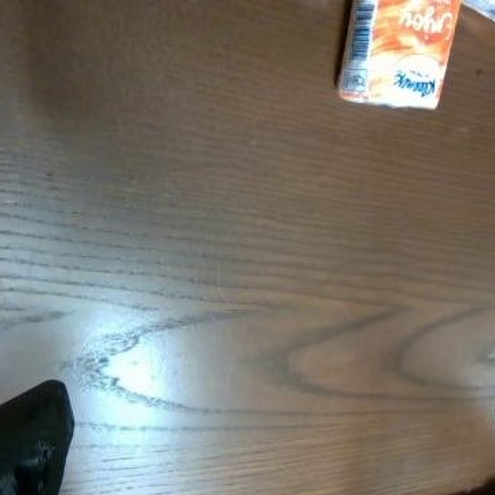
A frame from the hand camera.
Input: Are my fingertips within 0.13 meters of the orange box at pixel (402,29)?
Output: no
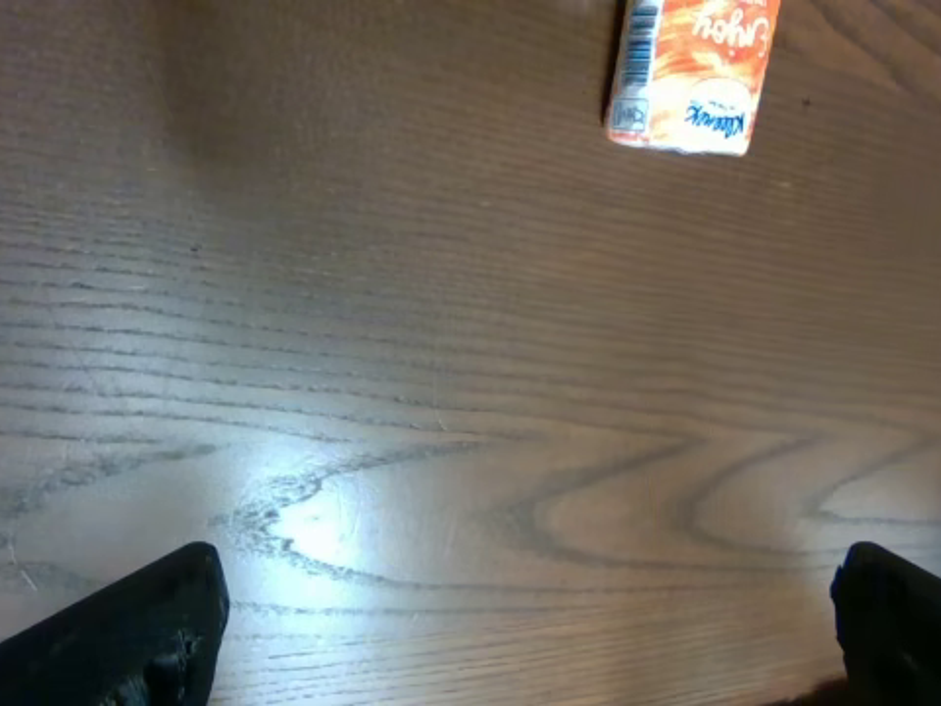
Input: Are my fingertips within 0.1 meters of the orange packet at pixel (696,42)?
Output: no
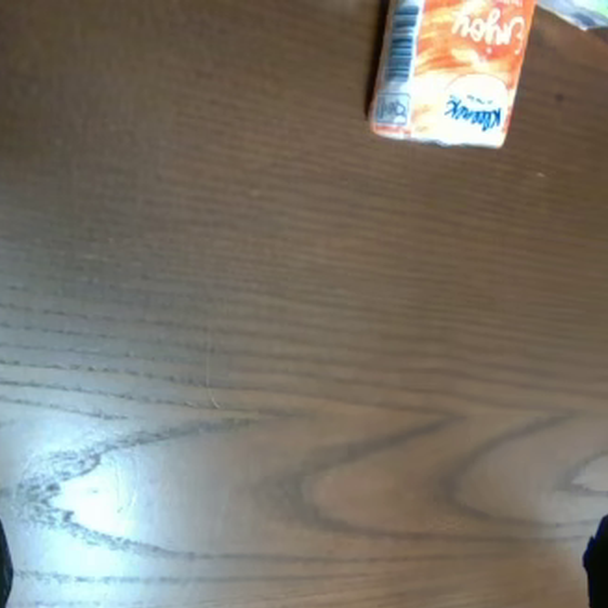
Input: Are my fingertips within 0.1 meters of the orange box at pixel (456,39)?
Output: no
